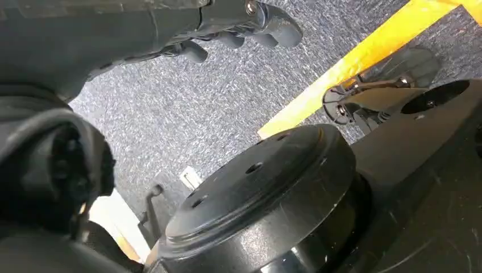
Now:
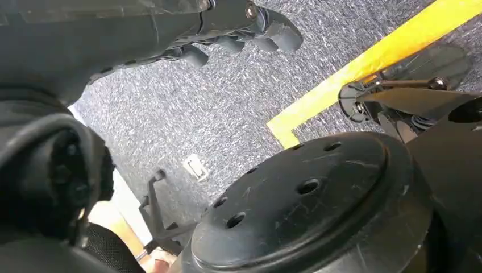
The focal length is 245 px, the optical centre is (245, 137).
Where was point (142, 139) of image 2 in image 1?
[138, 155]
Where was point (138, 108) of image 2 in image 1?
[133, 125]
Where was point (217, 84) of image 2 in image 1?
[208, 96]
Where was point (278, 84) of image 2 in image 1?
[266, 93]
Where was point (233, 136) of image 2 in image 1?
[226, 146]
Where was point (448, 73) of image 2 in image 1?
[420, 73]
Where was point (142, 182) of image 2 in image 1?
[140, 199]
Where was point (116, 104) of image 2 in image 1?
[111, 122]
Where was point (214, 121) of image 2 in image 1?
[207, 133]
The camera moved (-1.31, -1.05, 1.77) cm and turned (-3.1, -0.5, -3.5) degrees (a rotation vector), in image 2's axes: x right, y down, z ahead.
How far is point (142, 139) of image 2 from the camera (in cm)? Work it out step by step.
In image 1: (138, 155)
Lens distortion: small
Corrected for the turn = (138, 155) rotated by (3.1, 0.5, 3.5) degrees = (140, 135)
Parallax in y = 135 − 139 = -4 px, too small to triangulate
Estimated depth ≈ 67.8 cm
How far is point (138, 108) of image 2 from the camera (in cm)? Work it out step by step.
In image 1: (133, 125)
Lens distortion: small
Corrected for the turn = (133, 125) rotated by (3.1, 0.5, 3.5) degrees = (136, 105)
Parallax in y = 105 − 108 = -3 px, too small to triangulate
Estimated depth ≈ 65.2 cm
